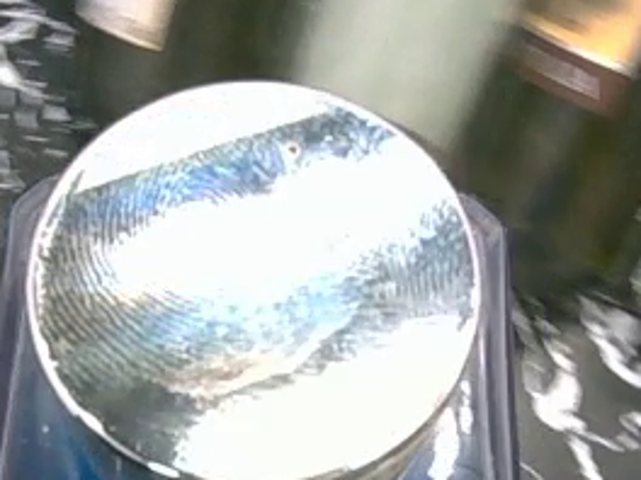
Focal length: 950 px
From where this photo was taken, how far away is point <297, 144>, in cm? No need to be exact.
Approximately 9 cm.

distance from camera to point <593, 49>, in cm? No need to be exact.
34 cm.

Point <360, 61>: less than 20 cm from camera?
nope

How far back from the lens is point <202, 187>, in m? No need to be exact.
Roughly 0.09 m from the viewpoint.

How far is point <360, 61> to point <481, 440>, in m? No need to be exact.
Estimated: 0.30 m.

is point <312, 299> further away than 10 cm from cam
nope

